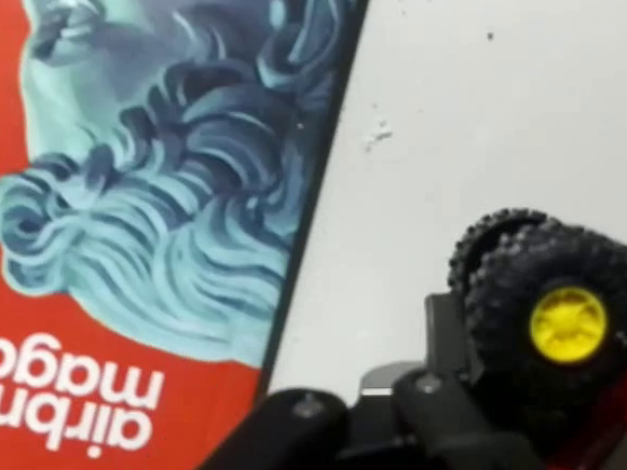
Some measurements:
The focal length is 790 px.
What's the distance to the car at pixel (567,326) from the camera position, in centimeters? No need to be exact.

14 cm

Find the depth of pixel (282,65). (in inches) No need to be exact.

7 in

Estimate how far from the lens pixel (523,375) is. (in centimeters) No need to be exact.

14 cm

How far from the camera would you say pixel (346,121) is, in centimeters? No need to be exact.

19 cm

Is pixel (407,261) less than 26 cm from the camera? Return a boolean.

True

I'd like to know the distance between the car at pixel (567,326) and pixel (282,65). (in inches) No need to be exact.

3 in

